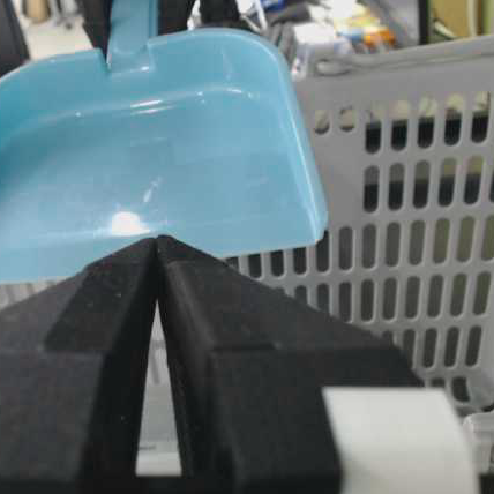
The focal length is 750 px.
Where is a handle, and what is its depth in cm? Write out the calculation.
Location: (134, 1)
Edges: (111, 19), (157, 23)
Span in the image = sqrt((157 - 111)**2 + (23 - 19)**2) = 46 px
True span ~ 2.0 cm
Distance = focal length * true span / span in the image = 750 * 2.0 / 46 = 32.6 cm
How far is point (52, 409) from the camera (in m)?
0.09
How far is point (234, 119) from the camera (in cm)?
29.7
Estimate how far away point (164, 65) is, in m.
0.31
